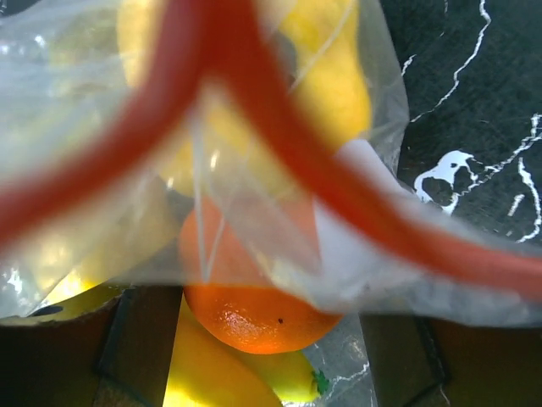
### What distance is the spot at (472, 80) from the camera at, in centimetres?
14.5 cm

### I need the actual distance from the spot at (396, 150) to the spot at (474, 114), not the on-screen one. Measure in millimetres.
37 mm

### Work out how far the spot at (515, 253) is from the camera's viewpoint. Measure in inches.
6.2 in

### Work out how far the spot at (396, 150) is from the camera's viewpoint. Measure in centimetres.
15.8 cm

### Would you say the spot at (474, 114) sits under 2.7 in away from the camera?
no

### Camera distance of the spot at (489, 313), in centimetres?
14.8 cm

